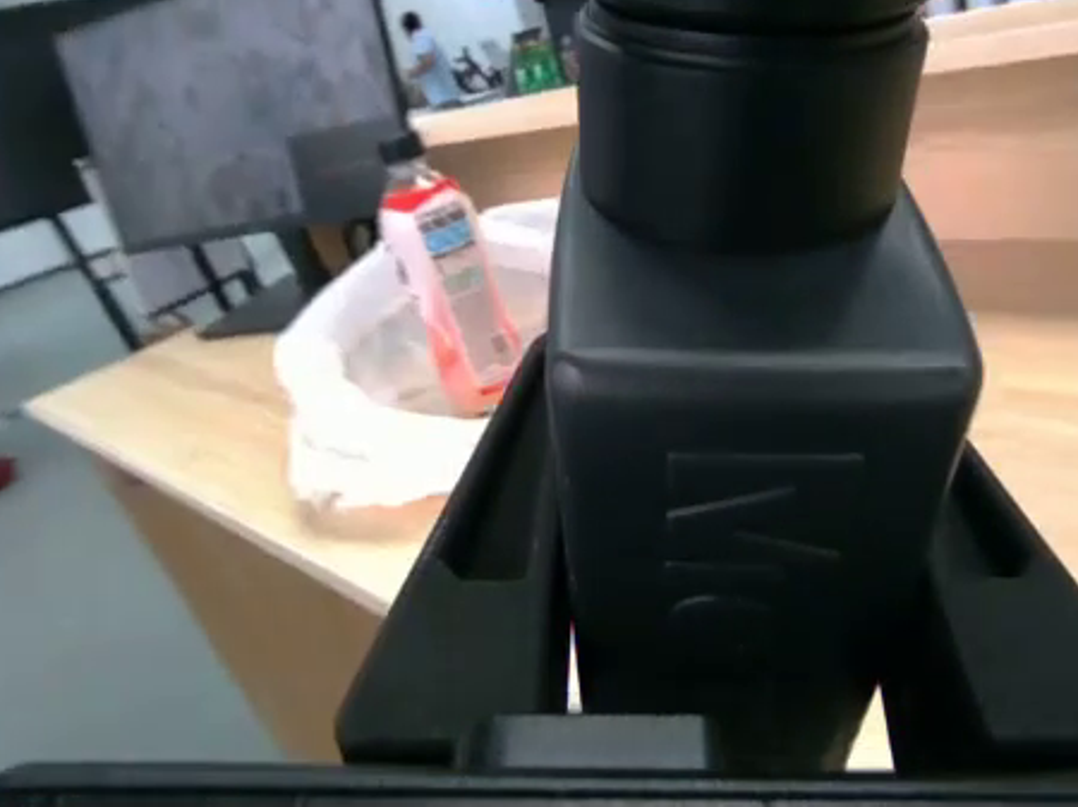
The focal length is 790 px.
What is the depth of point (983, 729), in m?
0.065
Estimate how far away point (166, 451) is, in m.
0.724
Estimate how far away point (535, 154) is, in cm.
92.0
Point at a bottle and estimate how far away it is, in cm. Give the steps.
Position in the image: (430, 228)
Edge pixels: (407, 286), (485, 255)
Span in the image = √((485 − 407)² + (286 − 255)²) = 84 px
Real span ≈ 5.7 cm
Depth = focal length × real span / span in the image = 790 × 5.7 / 84 = 53.6 cm
